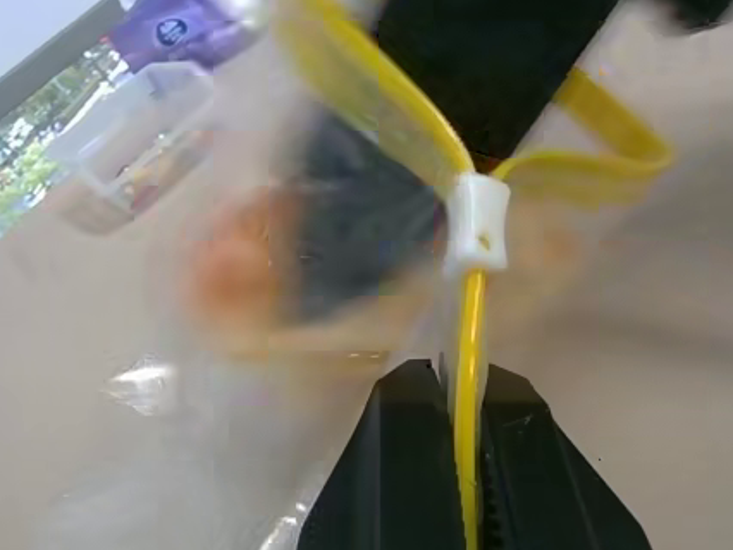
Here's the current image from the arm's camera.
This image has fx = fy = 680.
Along the camera's viewing axis, the spot at pixel <436, 483> is 6.5 cm out.
Along the camera's viewing axis, the spot at pixel <565, 451> is 6.9 cm out.
Along the camera's viewing axis, the spot at pixel <61, 30> is 71.4 cm out.
Along the camera's viewing axis, the spot at pixel <479, 220> is 8.5 cm out.
Along the camera's viewing axis, the spot at pixel <449, 372> is 7.9 cm out.
Along the camera's viewing axis, the spot at pixel <188, 164> is 41.1 cm out.
The camera is separated from the spot at pixel <474, 348> by 7.7 cm.
The distance separating the spot at pixel <479, 220> and the spot at pixel <565, 451> is roughly 3.1 cm.
